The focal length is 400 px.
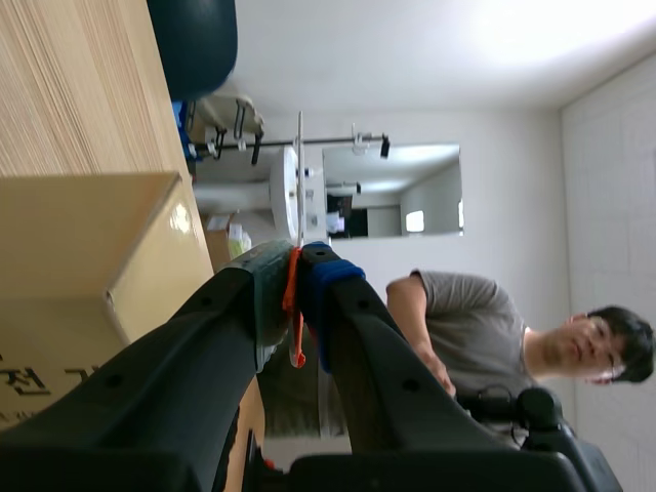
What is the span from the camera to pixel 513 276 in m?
2.584

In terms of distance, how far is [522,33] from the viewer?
169.6cm

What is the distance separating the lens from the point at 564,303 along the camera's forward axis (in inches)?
101.10

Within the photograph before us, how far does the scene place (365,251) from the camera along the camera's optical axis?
8.684ft

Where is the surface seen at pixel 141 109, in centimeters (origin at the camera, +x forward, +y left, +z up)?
(41.3, 20.0, 14.0)

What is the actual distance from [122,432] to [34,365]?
14.8 centimetres

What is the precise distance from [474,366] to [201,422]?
3.609ft

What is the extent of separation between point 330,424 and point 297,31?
149.6 cm

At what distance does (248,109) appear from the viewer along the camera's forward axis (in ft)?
6.817

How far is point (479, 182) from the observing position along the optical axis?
2.586 m

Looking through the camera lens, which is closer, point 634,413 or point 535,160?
point 634,413

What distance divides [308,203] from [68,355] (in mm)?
2507

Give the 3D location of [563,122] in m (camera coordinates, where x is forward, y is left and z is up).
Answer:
(2.525, -1.460, 0.773)

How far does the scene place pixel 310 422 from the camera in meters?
1.075

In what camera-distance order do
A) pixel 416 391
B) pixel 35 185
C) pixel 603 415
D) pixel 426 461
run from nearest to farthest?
1. pixel 426 461
2. pixel 416 391
3. pixel 35 185
4. pixel 603 415

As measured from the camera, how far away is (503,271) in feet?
8.492

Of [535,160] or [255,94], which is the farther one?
[535,160]

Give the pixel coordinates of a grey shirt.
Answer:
[460,308]
